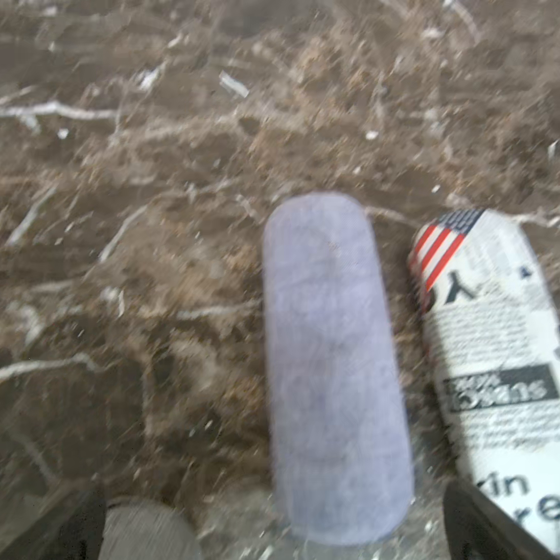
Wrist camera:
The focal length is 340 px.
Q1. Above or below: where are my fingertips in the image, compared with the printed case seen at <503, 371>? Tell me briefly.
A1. The fingertips appear below the printed case seen at <503, 371> in the image.

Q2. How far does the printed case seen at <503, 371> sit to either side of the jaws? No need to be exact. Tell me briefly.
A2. 0.11 m right or so.

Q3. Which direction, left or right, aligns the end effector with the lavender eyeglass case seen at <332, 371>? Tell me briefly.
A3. Right for the lavender eyeglass case seen at <332, 371>.

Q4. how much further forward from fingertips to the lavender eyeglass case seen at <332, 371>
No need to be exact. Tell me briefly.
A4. 0.06 m in the pointing direction.

